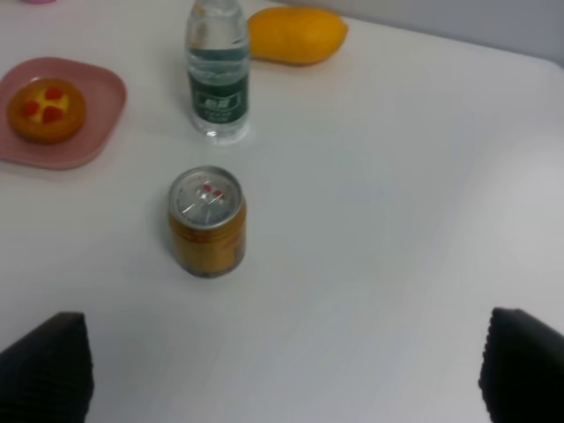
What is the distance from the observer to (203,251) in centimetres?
43.2

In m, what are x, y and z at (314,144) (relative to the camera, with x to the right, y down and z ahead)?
(0.037, -0.077, 0.572)

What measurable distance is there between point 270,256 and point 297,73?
0.800 feet

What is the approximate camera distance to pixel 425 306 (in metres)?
0.483

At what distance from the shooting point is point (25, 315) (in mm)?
447

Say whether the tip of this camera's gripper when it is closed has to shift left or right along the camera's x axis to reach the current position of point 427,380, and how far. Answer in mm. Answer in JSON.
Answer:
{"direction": "right", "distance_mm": 119}

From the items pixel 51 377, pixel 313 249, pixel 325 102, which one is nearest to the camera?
pixel 51 377

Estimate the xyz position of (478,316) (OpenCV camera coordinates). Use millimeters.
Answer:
(178, 92, 481)

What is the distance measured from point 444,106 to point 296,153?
0.623 ft

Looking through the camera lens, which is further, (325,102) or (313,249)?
(325,102)

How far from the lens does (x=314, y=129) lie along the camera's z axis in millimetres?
583

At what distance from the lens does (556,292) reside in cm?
50.0

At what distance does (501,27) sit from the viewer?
2.155ft

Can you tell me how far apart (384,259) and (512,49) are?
36.1 cm

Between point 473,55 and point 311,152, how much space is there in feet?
0.866

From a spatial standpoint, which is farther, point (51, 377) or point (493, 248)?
point (493, 248)

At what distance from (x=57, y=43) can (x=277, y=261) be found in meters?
0.372

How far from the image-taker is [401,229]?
524mm

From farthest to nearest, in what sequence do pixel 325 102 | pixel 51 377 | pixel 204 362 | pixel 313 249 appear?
1. pixel 325 102
2. pixel 313 249
3. pixel 204 362
4. pixel 51 377

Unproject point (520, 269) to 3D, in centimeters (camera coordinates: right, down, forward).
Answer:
(22.9, 5.2, 51.0)

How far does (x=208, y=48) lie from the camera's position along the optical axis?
18.65 inches

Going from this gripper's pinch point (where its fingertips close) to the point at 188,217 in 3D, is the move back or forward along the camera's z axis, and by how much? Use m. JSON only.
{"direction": "forward", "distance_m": 0.295}

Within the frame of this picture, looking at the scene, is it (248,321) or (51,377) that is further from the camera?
(248,321)

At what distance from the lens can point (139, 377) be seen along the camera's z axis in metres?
0.428

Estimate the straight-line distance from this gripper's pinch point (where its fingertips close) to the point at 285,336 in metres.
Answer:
0.345

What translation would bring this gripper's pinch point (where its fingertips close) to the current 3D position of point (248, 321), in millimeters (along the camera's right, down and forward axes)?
(-31, 62, 341)

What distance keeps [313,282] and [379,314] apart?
0.213 ft
